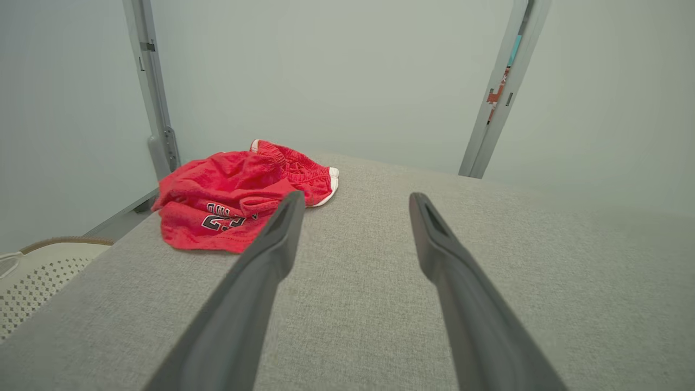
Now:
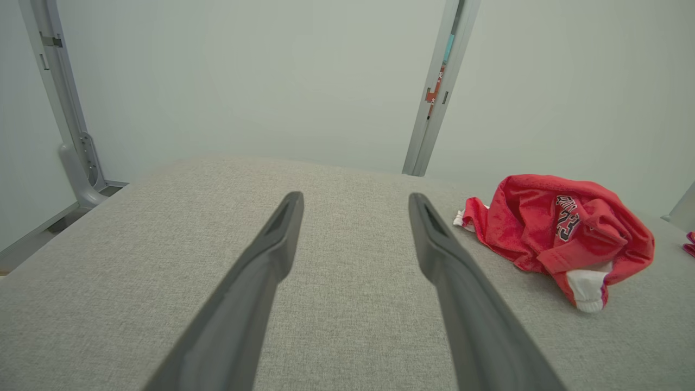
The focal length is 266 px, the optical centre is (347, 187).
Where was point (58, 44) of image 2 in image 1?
[152, 49]
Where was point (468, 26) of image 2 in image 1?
[539, 24]
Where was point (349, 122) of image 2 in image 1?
[406, 122]
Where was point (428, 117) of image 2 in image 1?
[489, 120]
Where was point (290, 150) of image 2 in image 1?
[346, 148]
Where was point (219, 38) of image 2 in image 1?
[288, 42]
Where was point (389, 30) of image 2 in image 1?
[453, 30]
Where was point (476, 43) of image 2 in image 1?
[546, 42]
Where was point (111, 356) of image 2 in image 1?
hidden
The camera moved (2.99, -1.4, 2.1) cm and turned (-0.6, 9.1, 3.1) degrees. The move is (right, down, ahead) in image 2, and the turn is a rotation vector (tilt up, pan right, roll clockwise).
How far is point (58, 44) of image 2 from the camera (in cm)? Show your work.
Match in image 1: (152, 49)
Lens distortion: too large to triangulate
Depth by eye ≈ 64.8 cm
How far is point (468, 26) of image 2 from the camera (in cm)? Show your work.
Match in image 1: (539, 24)
Lens distortion: small
Corrected for the turn = (539, 24) rotated by (0.6, -9.1, -3.1) degrees = (474, 27)
Shift in x = 474 - 468 = 6 px, too small to triangulate
Depth by eye ≈ 64.8 cm
